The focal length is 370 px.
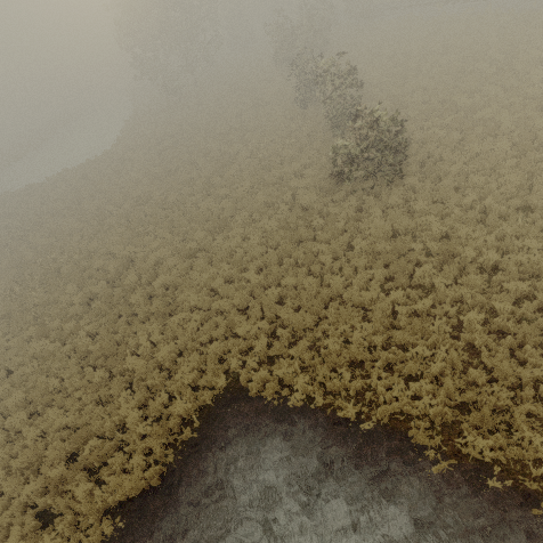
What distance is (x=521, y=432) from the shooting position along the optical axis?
721 centimetres

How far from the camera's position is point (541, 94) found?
57.3 ft

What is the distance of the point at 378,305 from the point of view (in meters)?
10.4

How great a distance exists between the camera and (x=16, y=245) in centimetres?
2552

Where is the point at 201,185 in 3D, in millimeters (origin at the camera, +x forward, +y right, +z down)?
(22322, -4228, -5079)

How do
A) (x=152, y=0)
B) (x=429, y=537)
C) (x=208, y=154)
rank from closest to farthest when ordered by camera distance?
(x=429, y=537) < (x=208, y=154) < (x=152, y=0)

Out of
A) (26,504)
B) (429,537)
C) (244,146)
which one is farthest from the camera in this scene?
(244,146)

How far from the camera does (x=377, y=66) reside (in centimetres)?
2886

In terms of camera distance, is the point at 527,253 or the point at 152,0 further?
the point at 152,0

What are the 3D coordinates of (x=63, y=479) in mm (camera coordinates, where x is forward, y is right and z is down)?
(9321, -5668, 5668)

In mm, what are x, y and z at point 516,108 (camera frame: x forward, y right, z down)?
(16313, 10276, -6757)

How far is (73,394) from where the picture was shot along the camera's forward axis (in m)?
11.9

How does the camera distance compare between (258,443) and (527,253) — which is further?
(527,253)

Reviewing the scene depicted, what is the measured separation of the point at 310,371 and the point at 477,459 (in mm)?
4329

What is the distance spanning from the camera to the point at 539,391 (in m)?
7.76

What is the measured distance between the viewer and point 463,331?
367 inches

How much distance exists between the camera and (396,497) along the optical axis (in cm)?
723

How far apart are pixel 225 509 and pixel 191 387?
3895 mm

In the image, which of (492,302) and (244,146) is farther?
(244,146)
